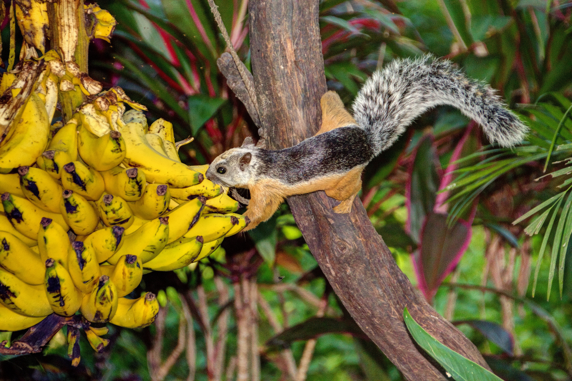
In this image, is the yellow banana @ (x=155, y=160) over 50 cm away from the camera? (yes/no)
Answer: yes
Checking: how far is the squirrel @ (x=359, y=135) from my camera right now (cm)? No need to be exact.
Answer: 94 cm
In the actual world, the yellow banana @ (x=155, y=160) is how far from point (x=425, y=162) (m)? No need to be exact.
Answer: 0.79 m
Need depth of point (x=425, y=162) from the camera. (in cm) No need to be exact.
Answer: 131 cm
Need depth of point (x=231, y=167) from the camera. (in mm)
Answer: 944 mm
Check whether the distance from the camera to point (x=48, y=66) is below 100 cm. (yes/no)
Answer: yes
